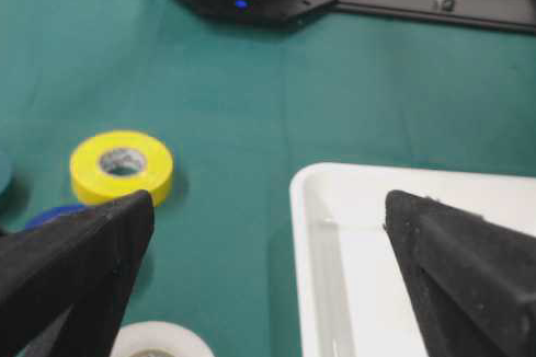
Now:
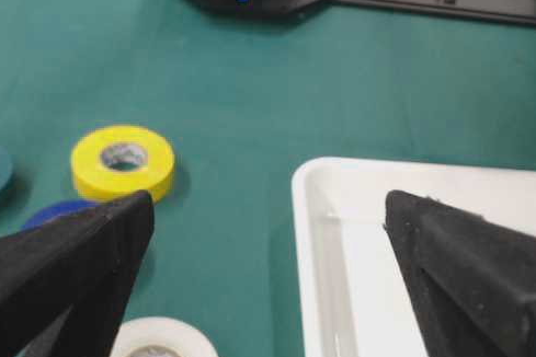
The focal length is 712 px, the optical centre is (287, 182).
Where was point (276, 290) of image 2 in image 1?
[275, 295]
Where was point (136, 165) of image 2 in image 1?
[135, 170]
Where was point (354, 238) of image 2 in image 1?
[352, 243]
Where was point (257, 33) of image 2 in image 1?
[256, 40]
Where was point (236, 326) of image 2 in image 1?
[234, 331]
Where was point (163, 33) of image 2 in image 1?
[163, 39]
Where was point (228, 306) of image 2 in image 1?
[227, 310]
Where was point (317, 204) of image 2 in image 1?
[315, 209]
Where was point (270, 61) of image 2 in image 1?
[269, 68]
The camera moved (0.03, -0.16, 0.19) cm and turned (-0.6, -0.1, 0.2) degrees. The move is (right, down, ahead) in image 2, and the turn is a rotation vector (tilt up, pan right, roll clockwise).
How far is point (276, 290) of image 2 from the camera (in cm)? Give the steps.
Same point in image 1: (275, 295)
Lens distortion: small
Without the rotation = (275, 295) rotated by (0.6, 0.1, -0.2) degrees = (277, 287)
Parallax in y = 287 − 290 = -3 px, too small to triangulate
Depth by eye ≈ 46.1 cm
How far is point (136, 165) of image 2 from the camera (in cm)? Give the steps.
Same point in image 1: (135, 170)
Lens distortion: small
Without the rotation = (135, 170) rotated by (0.6, 0.1, -0.2) degrees = (136, 163)
Parallax in y = 163 − 165 = -2 px, too small to triangulate
Depth by eye ≈ 53.1 cm
